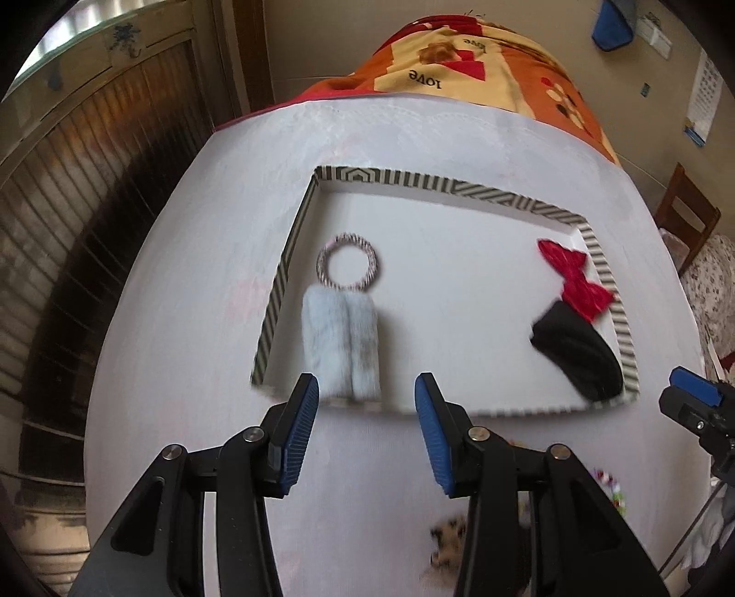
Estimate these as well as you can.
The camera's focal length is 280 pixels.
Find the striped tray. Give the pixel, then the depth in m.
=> [450, 186], 0.271 meters
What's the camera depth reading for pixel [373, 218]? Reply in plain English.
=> Along the camera's viewing axis, pixel [373, 218] is 0.277 meters out.
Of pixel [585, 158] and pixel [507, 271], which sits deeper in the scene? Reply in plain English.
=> Between pixel [585, 158] and pixel [507, 271], the more distant from the lens is pixel [585, 158].
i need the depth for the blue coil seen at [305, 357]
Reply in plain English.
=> I can't find the blue coil in this picture.
